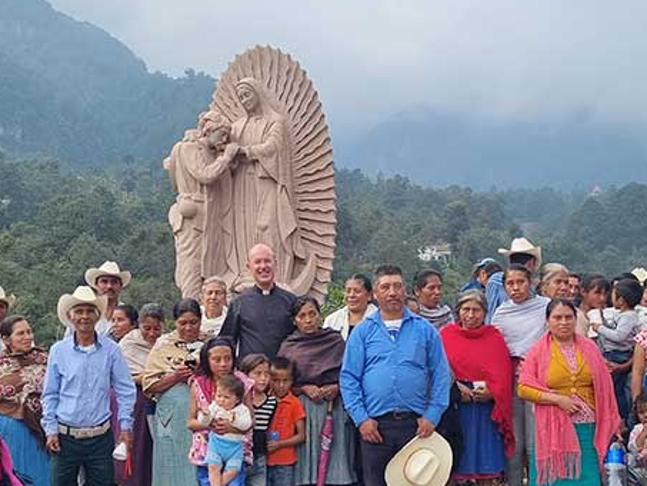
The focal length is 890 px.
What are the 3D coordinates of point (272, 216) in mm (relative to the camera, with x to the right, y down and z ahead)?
(-443, -226, 7621)

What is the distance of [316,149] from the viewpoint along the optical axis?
786cm

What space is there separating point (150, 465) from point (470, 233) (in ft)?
133

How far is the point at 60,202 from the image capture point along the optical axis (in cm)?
3585

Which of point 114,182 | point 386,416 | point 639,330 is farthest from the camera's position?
point 114,182

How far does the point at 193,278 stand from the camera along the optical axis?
7.76 m

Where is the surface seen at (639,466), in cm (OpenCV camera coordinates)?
(181, 128, 520)

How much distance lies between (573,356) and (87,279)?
3.74 meters

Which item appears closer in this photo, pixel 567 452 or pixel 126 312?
pixel 567 452

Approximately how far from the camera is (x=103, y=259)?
29.9m

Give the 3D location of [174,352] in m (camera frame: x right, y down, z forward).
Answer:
(-0.89, 0.66, 5.29)

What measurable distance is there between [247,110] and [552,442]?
4.06 m

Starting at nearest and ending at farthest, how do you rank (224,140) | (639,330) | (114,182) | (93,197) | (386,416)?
(386,416)
(639,330)
(224,140)
(93,197)
(114,182)

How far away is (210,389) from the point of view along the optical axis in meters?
5.00

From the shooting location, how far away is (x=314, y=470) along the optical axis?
5.34 m

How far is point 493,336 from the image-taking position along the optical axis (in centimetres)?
551

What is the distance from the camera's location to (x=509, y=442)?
5592mm

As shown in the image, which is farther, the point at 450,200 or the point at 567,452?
the point at 450,200

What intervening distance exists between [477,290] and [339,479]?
4.72ft

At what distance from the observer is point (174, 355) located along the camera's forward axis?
5276mm

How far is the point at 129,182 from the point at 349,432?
2006 inches

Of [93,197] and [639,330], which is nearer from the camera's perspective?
[639,330]

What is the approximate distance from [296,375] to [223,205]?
114 inches
